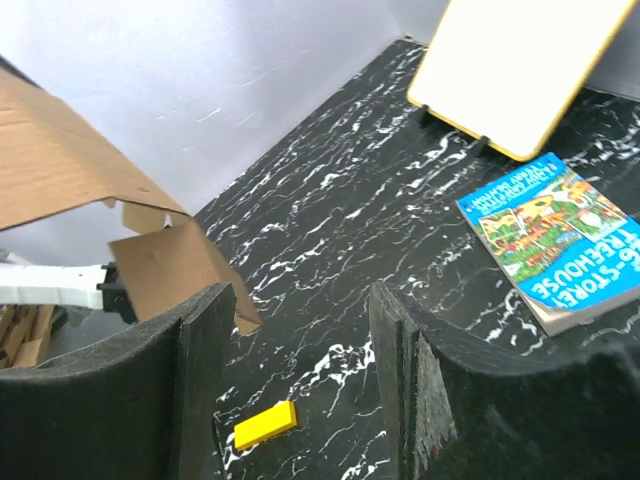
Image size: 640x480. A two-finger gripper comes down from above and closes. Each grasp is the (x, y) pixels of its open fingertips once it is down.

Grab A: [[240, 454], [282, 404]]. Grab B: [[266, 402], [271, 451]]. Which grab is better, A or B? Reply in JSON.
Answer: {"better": "B", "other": "finger_hits_object"}

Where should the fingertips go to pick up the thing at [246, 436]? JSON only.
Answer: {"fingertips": [[265, 407], [269, 447]]}

